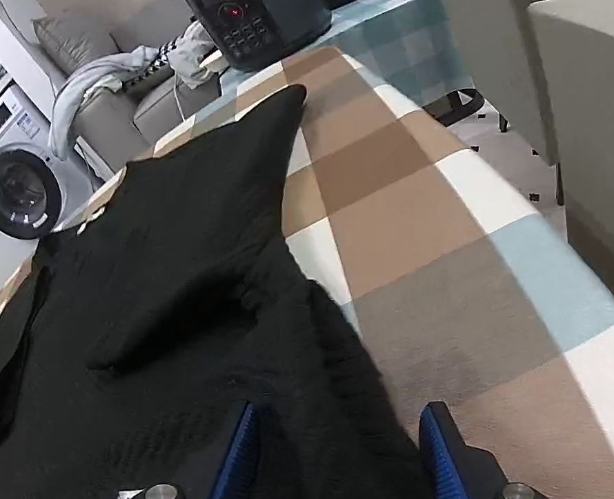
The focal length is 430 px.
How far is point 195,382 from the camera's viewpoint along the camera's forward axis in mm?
174

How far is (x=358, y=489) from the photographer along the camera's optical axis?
9.6cm

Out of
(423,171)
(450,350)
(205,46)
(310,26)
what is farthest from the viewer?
(205,46)

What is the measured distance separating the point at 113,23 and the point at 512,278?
2290 millimetres

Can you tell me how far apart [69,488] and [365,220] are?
0.691 feet

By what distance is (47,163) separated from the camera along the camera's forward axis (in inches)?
61.08

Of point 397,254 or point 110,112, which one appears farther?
point 110,112

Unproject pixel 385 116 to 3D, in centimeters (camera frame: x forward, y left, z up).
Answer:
(27.2, -5.2, 9.1)

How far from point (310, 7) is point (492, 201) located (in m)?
0.842

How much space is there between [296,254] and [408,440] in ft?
0.406

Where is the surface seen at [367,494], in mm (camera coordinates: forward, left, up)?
(94, -15, -62)

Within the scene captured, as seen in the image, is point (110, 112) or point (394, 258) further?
point (110, 112)

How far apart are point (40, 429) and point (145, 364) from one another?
115 millimetres

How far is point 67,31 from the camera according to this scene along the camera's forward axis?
145.9cm

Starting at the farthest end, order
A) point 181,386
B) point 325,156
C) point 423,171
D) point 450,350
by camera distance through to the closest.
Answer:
point 325,156 > point 423,171 > point 181,386 > point 450,350

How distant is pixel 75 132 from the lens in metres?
1.418

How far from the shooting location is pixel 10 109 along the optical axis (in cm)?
142.3

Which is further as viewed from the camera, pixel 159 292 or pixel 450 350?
pixel 159 292

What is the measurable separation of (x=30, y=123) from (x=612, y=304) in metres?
1.988

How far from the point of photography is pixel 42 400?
24.3cm

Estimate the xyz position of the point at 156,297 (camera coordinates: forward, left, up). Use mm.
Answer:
(213, 80, -23)

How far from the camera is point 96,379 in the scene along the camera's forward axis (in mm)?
218

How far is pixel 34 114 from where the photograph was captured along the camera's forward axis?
149.5cm
